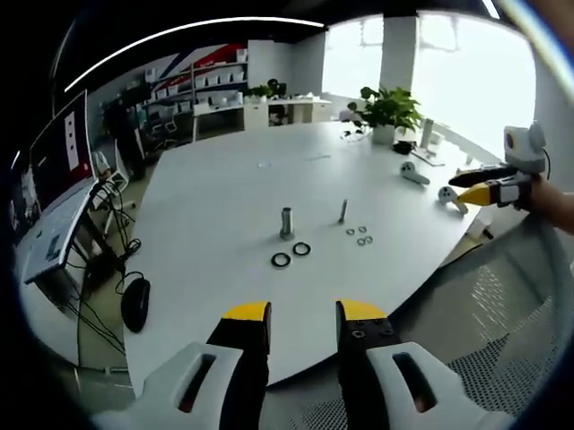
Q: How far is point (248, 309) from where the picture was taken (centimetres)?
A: 9.1
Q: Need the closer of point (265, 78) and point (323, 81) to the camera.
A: point (323, 81)
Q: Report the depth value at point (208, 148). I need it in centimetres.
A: 80.7
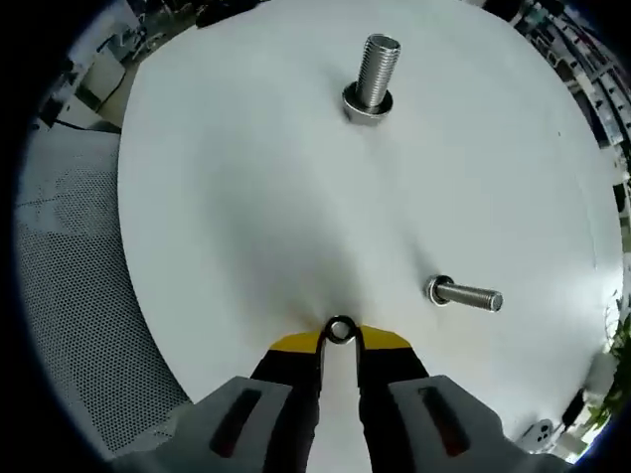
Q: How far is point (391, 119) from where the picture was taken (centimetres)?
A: 13.3
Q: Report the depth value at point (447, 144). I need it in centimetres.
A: 13.0
